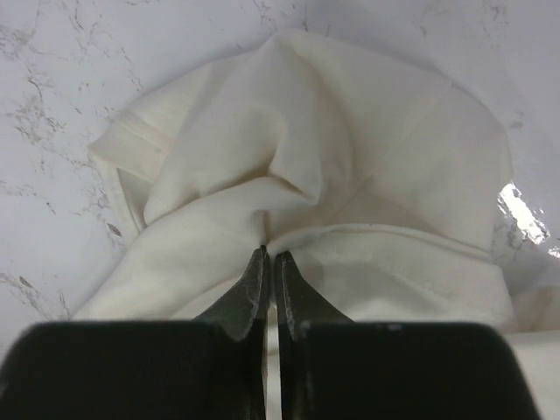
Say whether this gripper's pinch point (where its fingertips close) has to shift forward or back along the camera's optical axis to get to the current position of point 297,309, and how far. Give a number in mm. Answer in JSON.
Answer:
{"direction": "back", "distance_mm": 65}

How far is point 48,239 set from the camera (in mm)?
247

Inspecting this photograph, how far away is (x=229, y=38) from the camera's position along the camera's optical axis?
150mm

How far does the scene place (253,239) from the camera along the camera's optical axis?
151mm

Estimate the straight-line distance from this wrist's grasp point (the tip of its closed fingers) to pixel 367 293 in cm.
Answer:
4.2

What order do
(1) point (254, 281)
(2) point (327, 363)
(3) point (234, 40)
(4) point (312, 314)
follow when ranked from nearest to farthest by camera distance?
(2) point (327, 363) → (4) point (312, 314) → (1) point (254, 281) → (3) point (234, 40)

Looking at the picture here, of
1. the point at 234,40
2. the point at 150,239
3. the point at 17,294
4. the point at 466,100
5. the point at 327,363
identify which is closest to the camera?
the point at 327,363

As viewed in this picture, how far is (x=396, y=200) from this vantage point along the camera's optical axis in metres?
0.145

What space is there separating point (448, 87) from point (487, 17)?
0.025 meters

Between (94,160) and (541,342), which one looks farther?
(94,160)

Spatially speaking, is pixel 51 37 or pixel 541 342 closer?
pixel 541 342

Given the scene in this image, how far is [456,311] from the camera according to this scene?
136mm

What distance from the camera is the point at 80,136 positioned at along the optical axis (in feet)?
0.656

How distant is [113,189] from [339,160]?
130 mm

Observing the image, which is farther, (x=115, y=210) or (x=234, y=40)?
(x=115, y=210)

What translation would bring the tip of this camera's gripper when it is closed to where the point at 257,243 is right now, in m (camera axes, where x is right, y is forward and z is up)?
(-0.007, 0.003, 0.006)

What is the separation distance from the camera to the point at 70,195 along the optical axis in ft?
0.728

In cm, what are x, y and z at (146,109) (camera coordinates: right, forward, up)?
(-6.6, 16.9, 5.0)

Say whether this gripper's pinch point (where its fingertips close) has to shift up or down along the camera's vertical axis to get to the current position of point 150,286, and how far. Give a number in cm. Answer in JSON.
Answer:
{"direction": "down", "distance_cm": 2.1}

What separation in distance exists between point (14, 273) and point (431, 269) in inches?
12.41

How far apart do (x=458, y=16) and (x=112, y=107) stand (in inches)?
6.59

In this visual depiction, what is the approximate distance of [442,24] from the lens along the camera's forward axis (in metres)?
0.123

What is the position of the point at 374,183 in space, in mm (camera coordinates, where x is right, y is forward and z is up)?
(42, 147, 12)

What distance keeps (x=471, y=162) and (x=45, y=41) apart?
0.220 meters

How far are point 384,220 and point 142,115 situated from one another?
128mm

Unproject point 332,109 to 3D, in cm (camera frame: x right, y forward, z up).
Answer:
(2.2, 13.9, 4.1)

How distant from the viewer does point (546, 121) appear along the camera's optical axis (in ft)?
0.404
